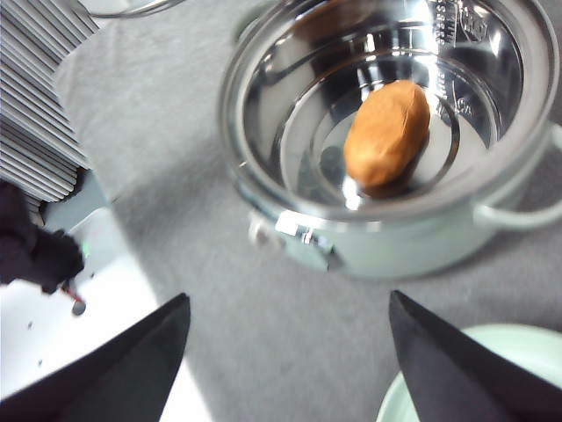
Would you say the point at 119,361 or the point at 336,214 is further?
the point at 336,214

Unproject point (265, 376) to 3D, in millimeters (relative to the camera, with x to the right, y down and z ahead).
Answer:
(-21, 150, 359)

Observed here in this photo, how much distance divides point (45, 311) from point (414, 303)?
484mm

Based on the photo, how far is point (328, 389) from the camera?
33.8 cm

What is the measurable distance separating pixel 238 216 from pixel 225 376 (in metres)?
0.161

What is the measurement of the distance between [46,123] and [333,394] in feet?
4.713

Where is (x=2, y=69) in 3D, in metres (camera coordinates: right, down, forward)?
(-0.862, -0.424, 1.192)

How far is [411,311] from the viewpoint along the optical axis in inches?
4.34

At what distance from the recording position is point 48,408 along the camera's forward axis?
2.64 inches

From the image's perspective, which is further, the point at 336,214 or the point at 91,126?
the point at 91,126

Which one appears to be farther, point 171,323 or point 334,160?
point 334,160

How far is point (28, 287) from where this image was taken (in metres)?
0.488

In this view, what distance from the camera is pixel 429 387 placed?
0.097m

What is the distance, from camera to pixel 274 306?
38.2cm

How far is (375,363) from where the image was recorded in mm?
334

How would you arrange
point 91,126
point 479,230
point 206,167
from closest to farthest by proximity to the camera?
point 479,230 < point 206,167 < point 91,126

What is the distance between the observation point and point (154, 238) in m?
0.458

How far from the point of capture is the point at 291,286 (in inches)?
15.11

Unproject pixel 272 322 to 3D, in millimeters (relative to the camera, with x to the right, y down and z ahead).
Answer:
(-15, 106, 376)

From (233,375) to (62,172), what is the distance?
144.4 centimetres

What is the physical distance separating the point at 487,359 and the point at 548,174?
12.99 inches

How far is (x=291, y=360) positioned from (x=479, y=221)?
20.3 centimetres

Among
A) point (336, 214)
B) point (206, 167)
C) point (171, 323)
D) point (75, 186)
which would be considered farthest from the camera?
point (75, 186)
